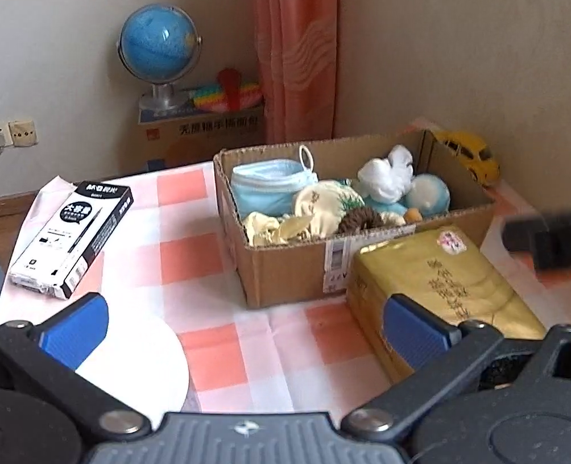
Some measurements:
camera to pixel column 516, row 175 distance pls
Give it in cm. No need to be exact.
47
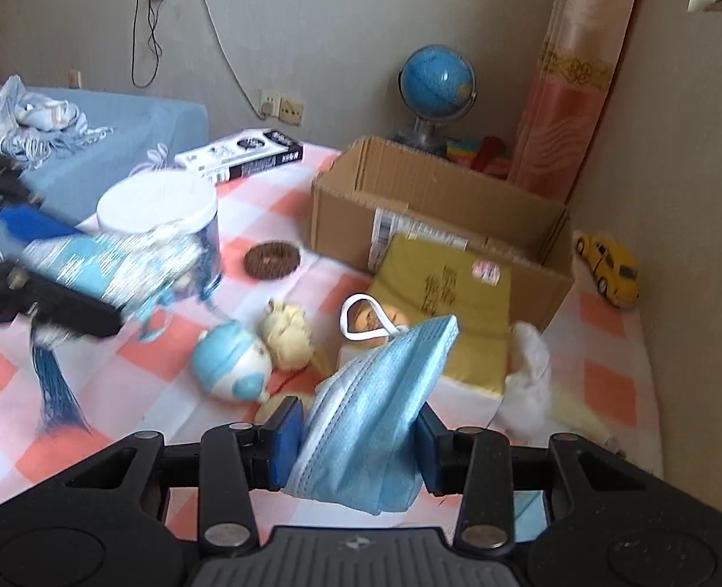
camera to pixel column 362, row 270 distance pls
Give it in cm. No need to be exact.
39
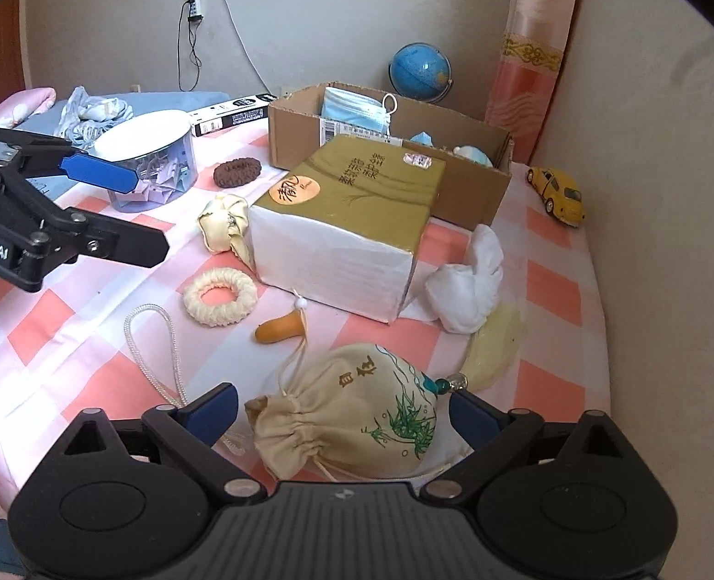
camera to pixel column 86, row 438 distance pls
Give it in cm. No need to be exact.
6
